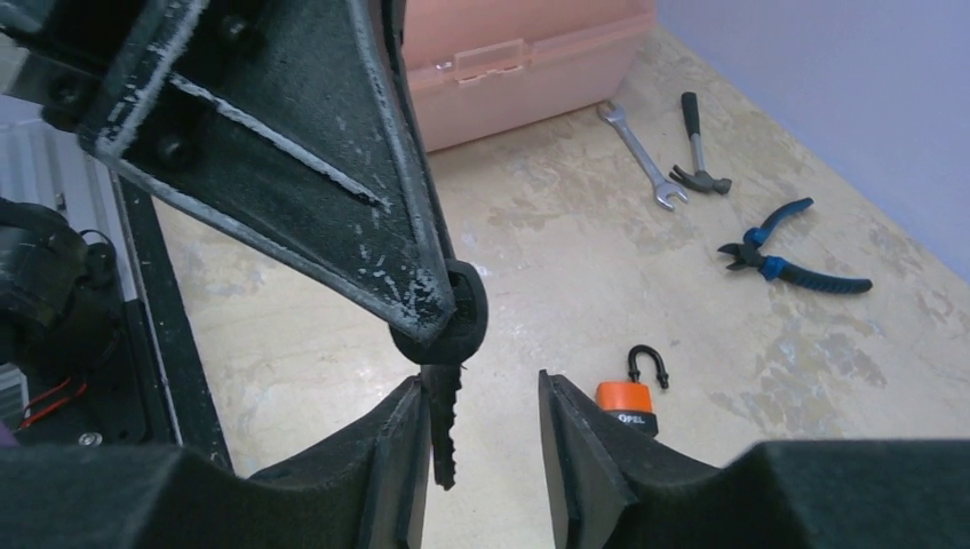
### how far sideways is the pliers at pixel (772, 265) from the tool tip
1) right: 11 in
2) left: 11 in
1

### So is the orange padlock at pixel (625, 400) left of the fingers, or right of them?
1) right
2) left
1

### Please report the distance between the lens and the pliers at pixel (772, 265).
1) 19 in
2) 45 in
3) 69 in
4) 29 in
1

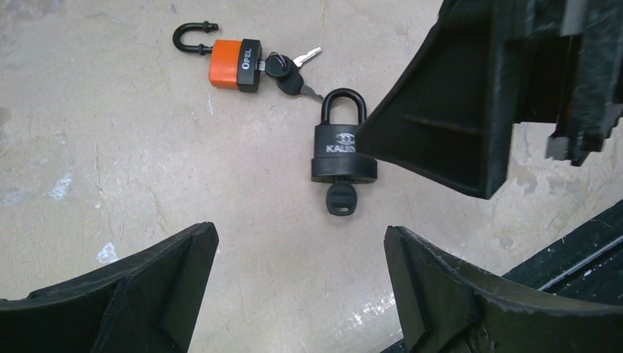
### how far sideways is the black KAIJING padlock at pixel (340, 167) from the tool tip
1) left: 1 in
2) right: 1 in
2

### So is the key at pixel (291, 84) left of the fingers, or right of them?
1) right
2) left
2

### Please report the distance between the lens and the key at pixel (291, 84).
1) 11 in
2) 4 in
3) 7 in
1

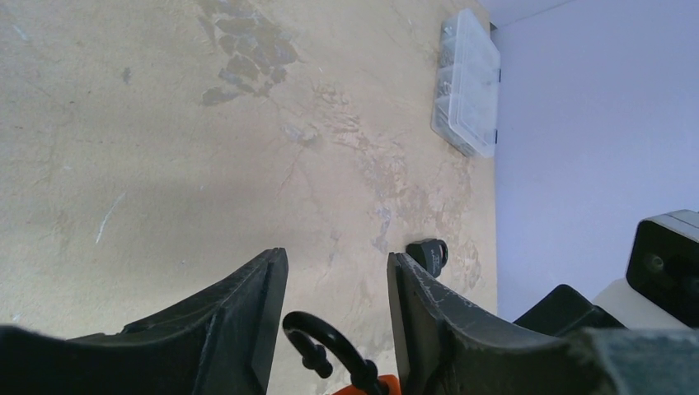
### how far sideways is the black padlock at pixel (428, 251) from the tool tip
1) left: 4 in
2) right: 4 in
2

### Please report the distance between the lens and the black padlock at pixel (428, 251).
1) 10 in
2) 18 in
2

